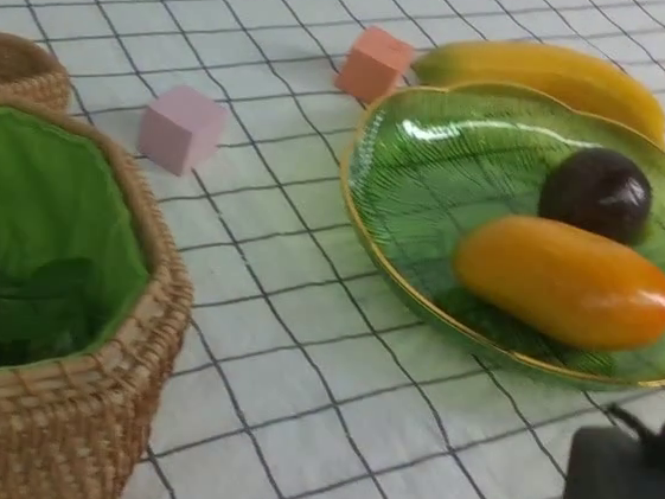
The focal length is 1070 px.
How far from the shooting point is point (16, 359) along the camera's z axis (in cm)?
42.7

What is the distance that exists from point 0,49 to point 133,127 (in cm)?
11.4

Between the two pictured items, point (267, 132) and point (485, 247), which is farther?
point (267, 132)

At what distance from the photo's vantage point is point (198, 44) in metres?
0.744

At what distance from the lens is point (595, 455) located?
0.362ft

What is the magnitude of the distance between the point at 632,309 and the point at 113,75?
35.0 cm

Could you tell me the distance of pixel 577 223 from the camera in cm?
63.1

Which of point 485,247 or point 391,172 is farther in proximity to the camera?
point 391,172

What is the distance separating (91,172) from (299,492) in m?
0.180

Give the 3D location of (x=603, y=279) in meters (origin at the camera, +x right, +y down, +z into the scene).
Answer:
(0.138, 0.015, 0.567)

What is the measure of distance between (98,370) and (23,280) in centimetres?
11.0

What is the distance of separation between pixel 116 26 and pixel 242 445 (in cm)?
35.1

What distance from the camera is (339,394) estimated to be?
1.794 ft

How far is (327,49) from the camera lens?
2.579 ft

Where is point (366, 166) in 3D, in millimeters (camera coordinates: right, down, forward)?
(21, -51, 662)

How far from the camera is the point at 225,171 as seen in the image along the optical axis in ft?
2.129

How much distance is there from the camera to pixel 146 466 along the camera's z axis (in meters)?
0.480

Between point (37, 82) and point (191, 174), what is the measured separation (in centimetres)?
15.2

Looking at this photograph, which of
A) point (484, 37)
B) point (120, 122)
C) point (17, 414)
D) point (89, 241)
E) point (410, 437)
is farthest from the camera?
point (484, 37)

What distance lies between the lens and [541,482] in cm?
54.5

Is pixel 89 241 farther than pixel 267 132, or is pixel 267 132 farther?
pixel 267 132

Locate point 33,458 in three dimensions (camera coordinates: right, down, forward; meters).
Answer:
(-0.099, 0.070, 0.350)

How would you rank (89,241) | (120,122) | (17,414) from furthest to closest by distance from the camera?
(120,122)
(89,241)
(17,414)
